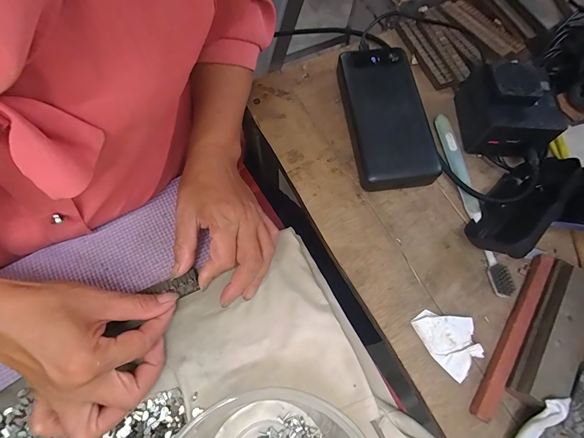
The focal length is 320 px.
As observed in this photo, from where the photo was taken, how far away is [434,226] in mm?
289

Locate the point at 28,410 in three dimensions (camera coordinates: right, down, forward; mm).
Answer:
(-204, 148, 254)

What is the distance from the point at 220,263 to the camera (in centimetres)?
26.5

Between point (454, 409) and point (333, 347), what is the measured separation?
3.91 inches

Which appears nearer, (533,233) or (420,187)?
(533,233)

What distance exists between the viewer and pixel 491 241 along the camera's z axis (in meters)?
0.255

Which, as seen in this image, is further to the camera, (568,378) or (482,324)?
(482,324)

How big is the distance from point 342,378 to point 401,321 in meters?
0.068

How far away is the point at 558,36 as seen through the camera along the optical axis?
1.097 ft

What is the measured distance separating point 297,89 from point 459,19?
218 mm

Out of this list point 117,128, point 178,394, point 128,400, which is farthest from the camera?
point 178,394

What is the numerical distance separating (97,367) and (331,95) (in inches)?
12.33

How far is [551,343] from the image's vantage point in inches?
9.09

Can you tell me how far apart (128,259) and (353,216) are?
21.4 cm

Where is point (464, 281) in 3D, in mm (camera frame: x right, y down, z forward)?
(150, 54, 274)

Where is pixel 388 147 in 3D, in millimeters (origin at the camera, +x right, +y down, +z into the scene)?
(89, -66, 291)

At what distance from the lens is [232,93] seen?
0.311 metres

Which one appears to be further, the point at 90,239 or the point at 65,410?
the point at 90,239

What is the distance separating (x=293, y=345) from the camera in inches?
10.70

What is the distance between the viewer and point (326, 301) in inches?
11.49

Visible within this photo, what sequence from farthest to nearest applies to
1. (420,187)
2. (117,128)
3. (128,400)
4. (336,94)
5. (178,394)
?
1. (336,94)
2. (420,187)
3. (178,394)
4. (128,400)
5. (117,128)

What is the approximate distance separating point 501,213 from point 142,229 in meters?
0.335

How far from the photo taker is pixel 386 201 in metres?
0.297
